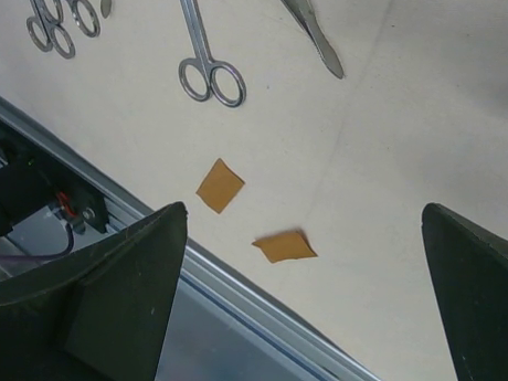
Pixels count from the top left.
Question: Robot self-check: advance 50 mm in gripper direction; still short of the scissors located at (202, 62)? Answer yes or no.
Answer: yes

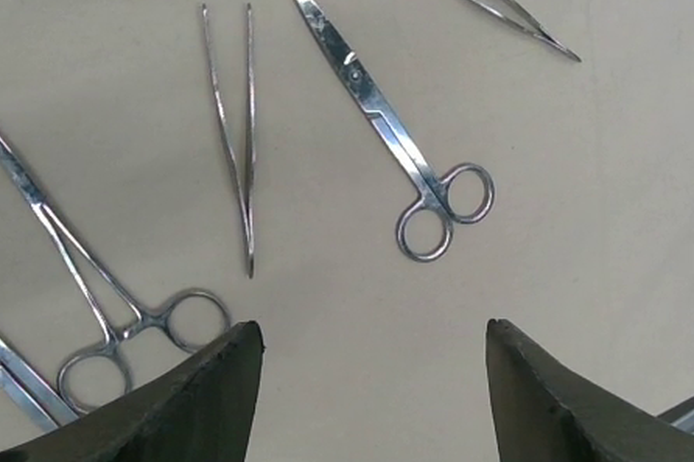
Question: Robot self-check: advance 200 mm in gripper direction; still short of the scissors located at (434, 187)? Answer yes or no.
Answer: no

